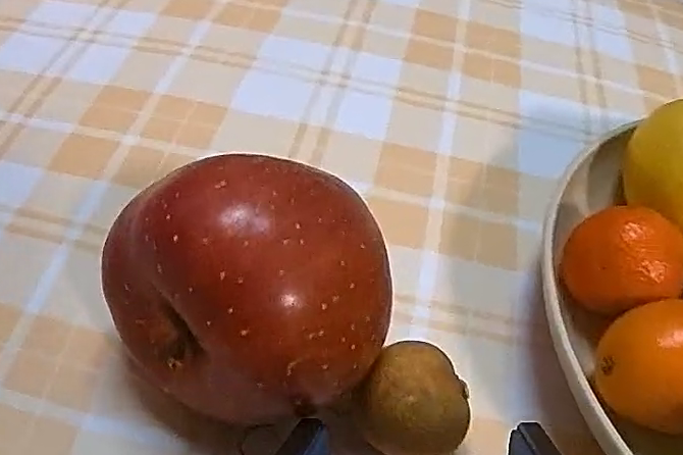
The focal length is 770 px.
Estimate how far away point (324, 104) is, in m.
0.27
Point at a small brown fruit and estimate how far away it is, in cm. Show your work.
Position in the image: (411, 398)
Opposite edges: (385, 454), (447, 357)
Span in the image = sqrt((447 - 385)^2 + (454 - 357)^2) = 115 px
Physical span: about 2.6 cm
Depth = focal length * physical span / span in the image = 770 * 2.6 / 115 = 17.4 cm
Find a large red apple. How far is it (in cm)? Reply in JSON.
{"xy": [247, 273], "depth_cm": 14.3}
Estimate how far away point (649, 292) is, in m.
0.19
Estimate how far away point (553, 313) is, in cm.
18.5
